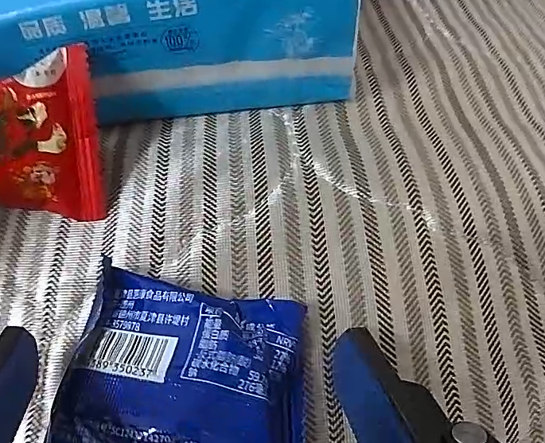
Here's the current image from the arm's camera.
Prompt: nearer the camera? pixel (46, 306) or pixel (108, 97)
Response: That's pixel (46, 306).

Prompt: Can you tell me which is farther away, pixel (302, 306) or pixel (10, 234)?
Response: I'd go with pixel (10, 234).

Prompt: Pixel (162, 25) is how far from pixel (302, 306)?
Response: I get 3.5 inches.

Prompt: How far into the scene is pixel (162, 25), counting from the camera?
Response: It's about 5.3 inches away.

